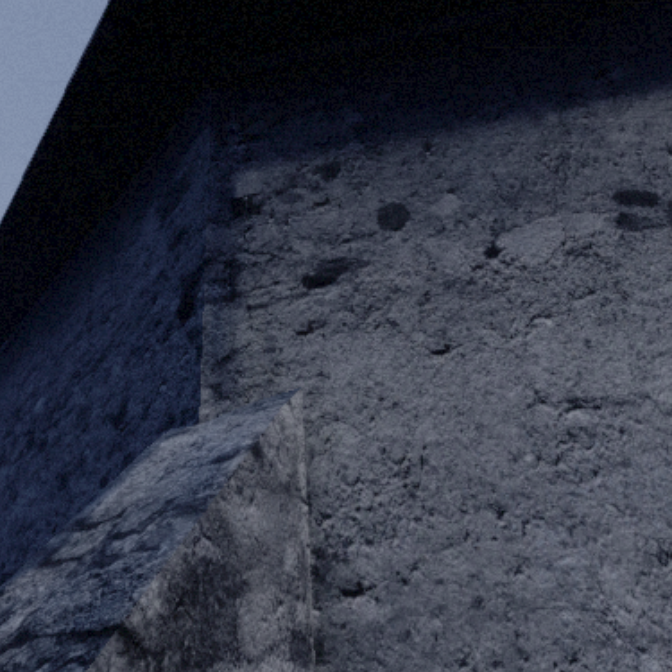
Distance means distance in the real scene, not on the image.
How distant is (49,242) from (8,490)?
1.99 m

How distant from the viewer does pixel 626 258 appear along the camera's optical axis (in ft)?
8.33

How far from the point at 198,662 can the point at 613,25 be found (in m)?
3.48

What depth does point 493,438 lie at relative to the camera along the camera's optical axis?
7.26ft

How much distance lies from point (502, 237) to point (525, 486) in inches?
43.6

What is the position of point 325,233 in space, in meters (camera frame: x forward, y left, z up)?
(2.78, 0.07, 0.48)

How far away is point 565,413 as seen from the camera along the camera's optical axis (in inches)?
88.1

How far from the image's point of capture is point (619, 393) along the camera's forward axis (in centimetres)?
226

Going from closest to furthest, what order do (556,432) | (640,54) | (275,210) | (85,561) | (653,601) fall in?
(85,561)
(653,601)
(556,432)
(275,210)
(640,54)

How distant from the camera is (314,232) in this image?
279cm

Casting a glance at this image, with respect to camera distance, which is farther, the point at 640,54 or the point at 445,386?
the point at 640,54

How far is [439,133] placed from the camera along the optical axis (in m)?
3.00

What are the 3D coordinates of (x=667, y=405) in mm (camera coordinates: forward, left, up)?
(2218, -1175, -261)

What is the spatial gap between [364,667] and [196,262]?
6.38 ft

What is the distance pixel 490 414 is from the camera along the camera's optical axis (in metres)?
2.26

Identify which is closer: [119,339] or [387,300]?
[387,300]

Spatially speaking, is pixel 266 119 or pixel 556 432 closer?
pixel 556 432

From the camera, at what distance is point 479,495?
83.2 inches

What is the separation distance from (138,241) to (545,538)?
282cm

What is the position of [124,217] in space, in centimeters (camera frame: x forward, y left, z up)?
(392, 149, 82)

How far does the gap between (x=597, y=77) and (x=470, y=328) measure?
5.03 feet

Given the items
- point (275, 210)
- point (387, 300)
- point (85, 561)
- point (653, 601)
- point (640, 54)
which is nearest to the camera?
point (85, 561)

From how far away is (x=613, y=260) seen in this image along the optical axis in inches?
100.0
